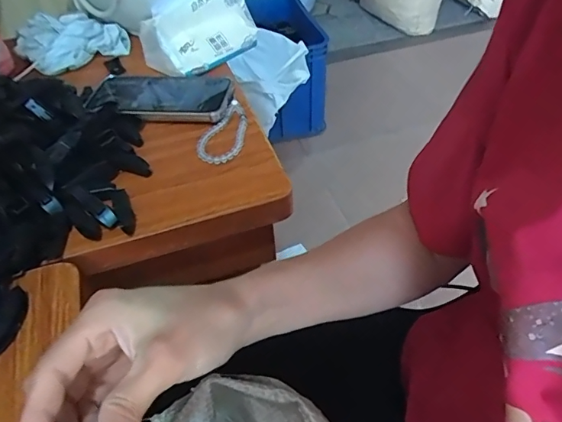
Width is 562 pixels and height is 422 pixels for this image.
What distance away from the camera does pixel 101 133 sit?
1.541 feet

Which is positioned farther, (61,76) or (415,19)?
(415,19)

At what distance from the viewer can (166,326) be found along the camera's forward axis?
9.26 inches

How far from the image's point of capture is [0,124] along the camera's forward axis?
0.47 metres

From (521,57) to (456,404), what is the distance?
0.776 ft

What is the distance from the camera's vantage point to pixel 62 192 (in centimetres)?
42.7

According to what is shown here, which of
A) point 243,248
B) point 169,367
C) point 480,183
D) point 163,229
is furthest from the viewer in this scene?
point 243,248

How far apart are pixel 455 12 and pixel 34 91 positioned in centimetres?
187.2

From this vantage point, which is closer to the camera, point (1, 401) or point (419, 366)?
point (1, 401)

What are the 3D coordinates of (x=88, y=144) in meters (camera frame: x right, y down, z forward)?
(-0.193, -0.067, 0.462)

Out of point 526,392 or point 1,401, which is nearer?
point 526,392

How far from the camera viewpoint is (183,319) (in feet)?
0.78

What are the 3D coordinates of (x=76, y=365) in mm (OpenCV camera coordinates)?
(-100, 76, 225)

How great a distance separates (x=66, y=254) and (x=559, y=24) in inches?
15.11

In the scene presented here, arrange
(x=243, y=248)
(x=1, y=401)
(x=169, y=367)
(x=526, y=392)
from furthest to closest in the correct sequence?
(x=243, y=248), (x=1, y=401), (x=169, y=367), (x=526, y=392)

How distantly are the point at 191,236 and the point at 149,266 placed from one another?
0.214 feet

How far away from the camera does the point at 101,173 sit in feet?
1.49

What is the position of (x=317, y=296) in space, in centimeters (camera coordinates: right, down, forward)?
(2.4, 5.7, 31.1)

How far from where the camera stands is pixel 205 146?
494mm

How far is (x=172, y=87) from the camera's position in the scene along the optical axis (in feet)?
1.93

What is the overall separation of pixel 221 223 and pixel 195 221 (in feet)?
0.08

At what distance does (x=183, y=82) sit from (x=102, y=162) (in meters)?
0.17

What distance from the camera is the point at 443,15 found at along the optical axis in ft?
6.33
